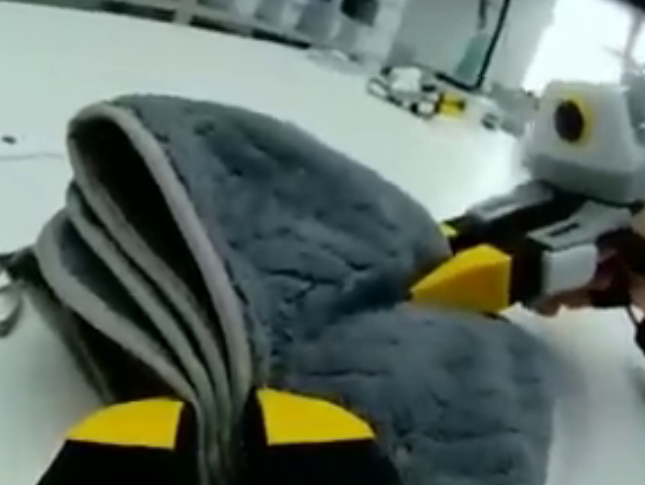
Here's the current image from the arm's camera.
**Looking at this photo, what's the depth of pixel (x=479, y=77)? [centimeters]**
About 212.6 centimeters.

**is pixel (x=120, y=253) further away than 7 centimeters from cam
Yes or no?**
Yes.

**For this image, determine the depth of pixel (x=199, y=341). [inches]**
About 4.6 inches.

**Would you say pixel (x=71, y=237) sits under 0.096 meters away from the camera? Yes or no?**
No.

